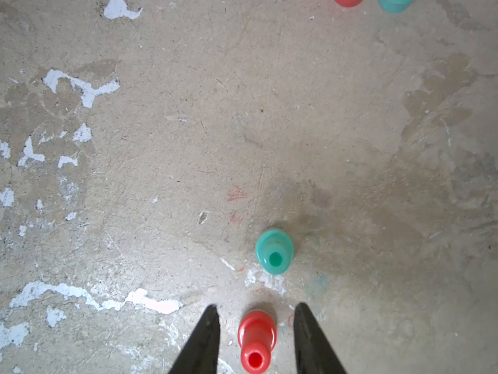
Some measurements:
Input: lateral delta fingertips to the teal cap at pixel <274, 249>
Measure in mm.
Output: Just about 10 mm to the right.
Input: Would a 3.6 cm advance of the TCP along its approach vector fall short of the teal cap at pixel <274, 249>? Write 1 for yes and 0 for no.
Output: 1
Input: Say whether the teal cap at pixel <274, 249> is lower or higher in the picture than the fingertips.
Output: In the picture, the teal cap at pixel <274, 249> appears higher than the fingertips.
